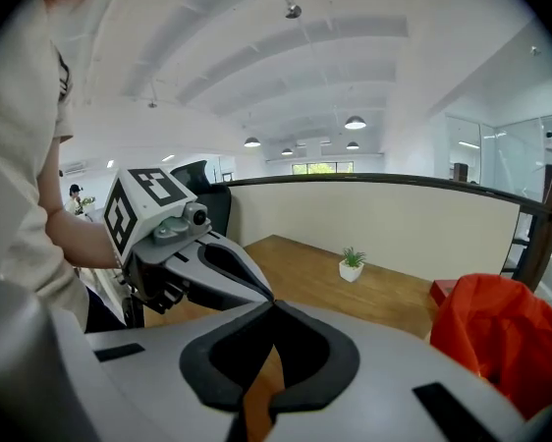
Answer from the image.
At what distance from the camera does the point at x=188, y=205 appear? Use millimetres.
144 mm.
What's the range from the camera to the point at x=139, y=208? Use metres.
0.089 m.
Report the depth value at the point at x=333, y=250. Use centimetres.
60.9 cm.
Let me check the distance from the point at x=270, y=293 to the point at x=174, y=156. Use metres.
5.350 m.
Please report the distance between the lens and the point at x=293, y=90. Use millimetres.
3233 mm.
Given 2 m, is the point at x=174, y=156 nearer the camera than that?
No.
